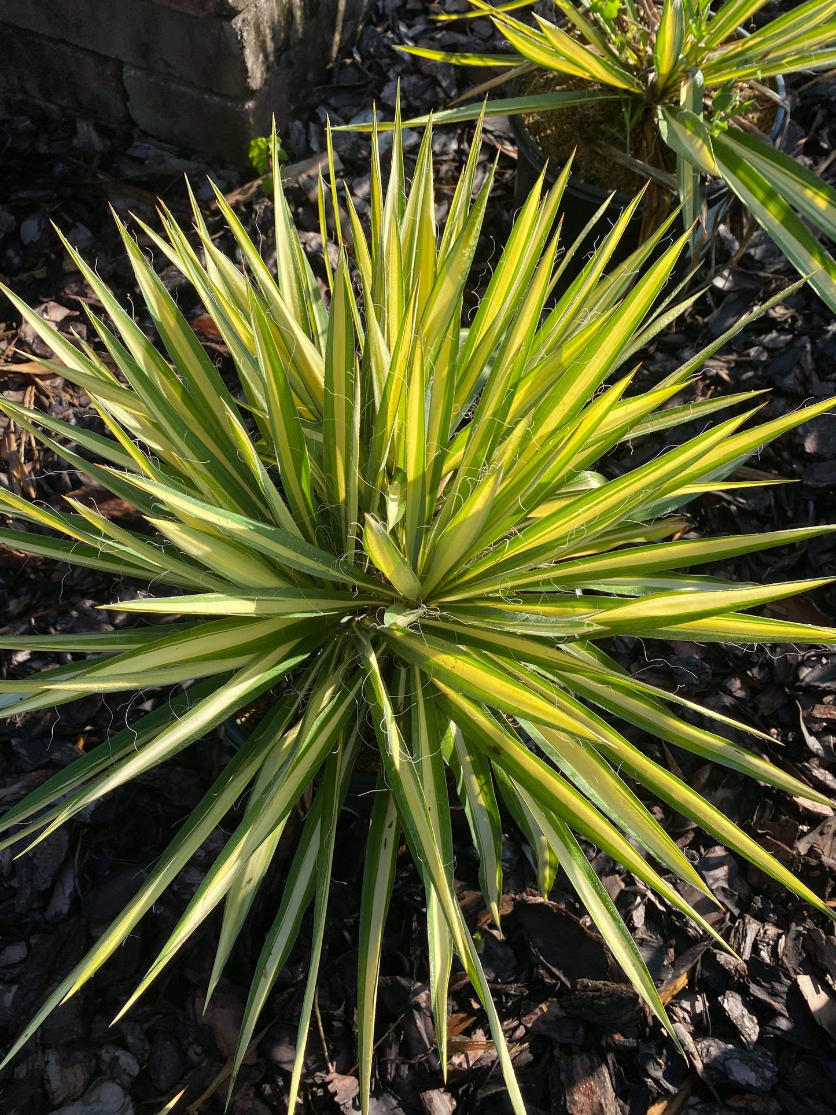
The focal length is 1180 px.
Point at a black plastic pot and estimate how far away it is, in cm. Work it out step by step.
Location: (596, 198)
Edge pixels: (520, 204), (781, 144)
Size in pixels = √((781 - 520)² + (204 - 144)²) = 268 px
Actual size ≈ 26.0 cm
Depth = focal length × actual size / size in pixels = 1180 × 26.0 / 268 = 114.5 cm
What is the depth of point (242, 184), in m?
1.28
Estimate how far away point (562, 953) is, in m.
0.92
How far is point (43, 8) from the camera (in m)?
1.23
